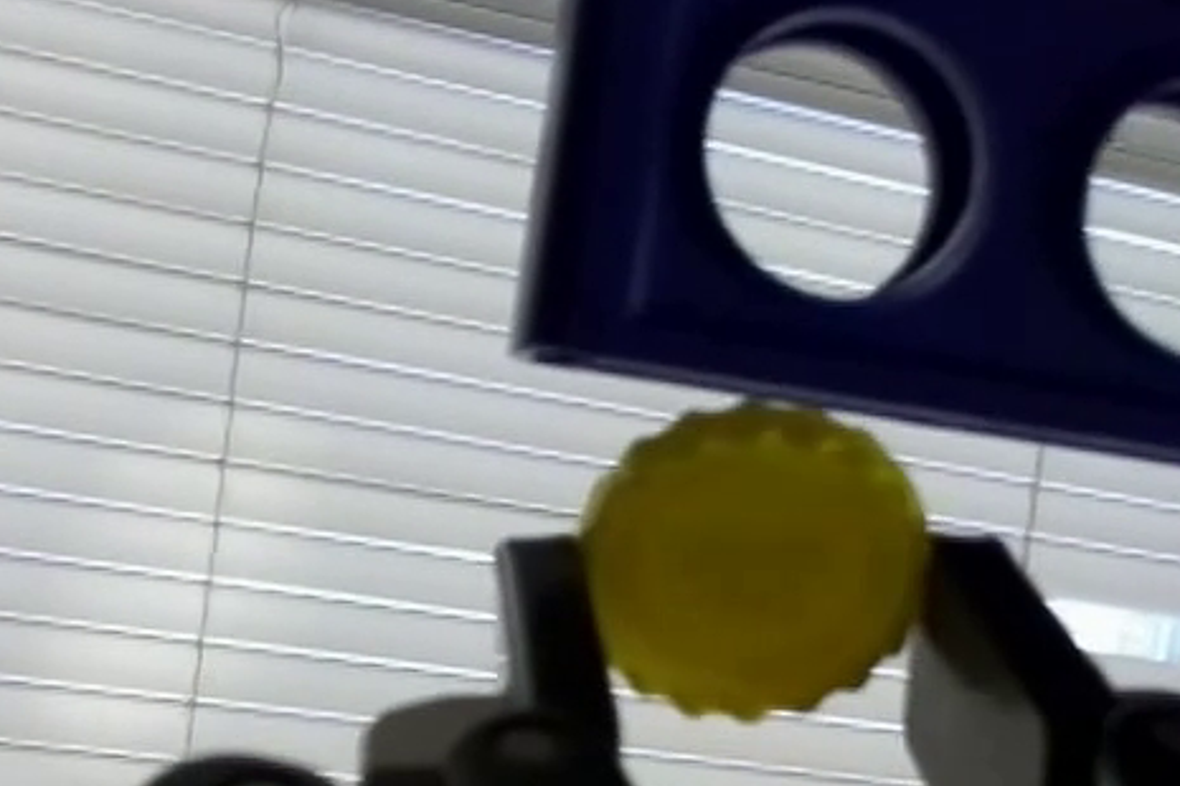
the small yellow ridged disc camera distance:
6.1in
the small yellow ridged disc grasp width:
1.2in
